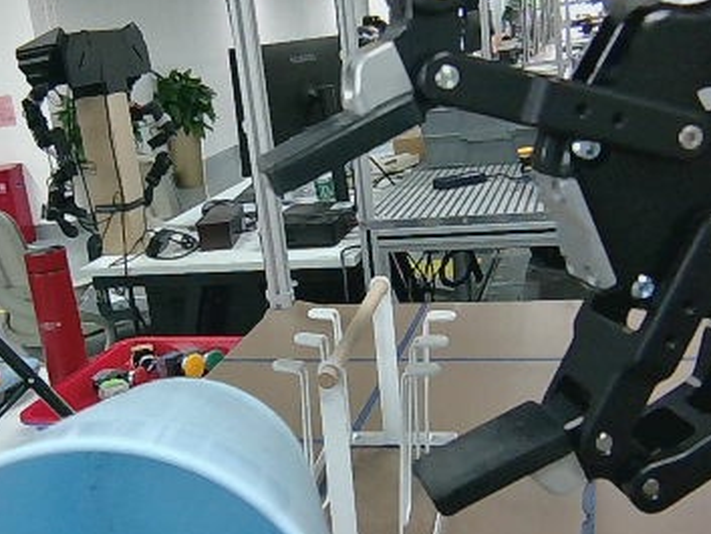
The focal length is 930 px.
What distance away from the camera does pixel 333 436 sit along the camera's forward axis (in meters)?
0.707

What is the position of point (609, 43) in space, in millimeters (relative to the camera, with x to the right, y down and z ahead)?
(60, -53, 228)

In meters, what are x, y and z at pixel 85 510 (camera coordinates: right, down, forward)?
(-0.061, 0.055, 0.207)

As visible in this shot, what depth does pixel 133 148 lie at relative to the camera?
7.363ft

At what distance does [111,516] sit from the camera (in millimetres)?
212

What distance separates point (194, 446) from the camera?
0.150m

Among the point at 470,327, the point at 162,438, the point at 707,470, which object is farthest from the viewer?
the point at 470,327

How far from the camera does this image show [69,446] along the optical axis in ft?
0.480

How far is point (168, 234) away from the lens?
7.583 ft

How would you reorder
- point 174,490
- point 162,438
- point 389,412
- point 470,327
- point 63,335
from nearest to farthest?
1. point 162,438
2. point 174,490
3. point 389,412
4. point 470,327
5. point 63,335

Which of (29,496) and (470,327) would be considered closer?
(29,496)

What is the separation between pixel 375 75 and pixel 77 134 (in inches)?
81.82

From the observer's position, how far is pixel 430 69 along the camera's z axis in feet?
0.703

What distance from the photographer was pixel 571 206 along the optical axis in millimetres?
231

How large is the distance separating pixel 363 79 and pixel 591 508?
0.675 meters

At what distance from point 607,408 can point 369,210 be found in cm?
177.0

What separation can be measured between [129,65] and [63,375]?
109.9cm

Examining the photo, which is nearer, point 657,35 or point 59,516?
point 59,516

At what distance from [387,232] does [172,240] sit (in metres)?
0.614

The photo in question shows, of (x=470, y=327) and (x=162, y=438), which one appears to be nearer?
(x=162, y=438)

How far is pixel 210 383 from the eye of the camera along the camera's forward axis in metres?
0.218

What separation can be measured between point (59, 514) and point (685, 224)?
0.529ft

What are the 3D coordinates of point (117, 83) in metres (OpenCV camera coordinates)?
(-0.563, -0.435, 2.191)
